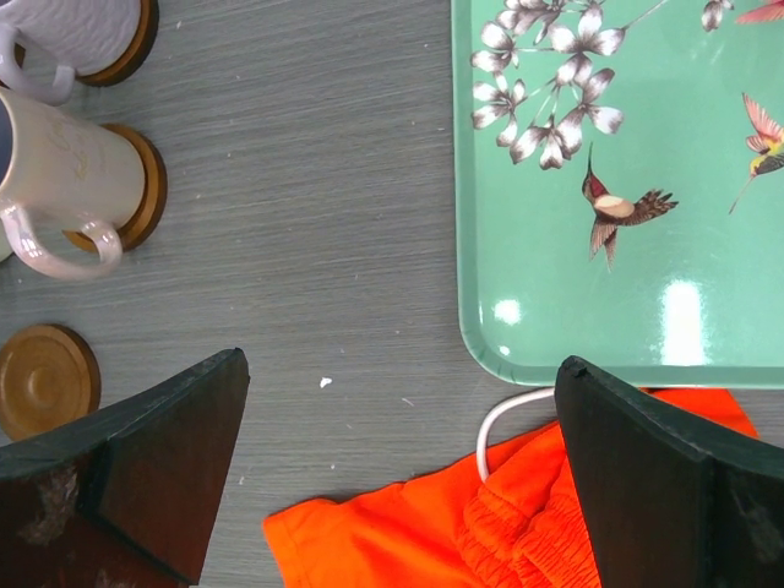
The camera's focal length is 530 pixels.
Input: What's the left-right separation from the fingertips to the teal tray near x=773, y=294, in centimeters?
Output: Right: 22.8 cm
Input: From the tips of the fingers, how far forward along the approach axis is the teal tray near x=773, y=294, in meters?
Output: 0.127 m
